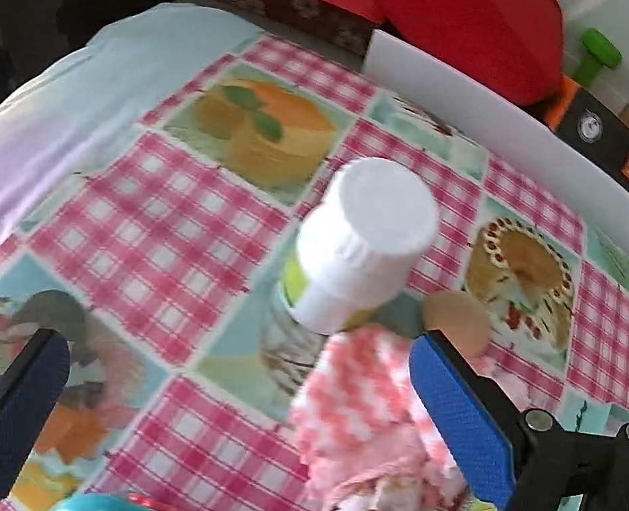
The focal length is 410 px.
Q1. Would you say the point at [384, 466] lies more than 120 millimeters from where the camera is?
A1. Yes

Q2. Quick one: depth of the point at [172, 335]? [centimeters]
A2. 21.8 centimeters

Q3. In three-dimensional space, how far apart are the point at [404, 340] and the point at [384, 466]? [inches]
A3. 2.9 inches

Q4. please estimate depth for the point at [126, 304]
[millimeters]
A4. 217 millimeters

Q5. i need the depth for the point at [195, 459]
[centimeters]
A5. 19.0 centimeters

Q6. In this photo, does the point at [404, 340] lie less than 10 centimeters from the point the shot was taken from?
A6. No

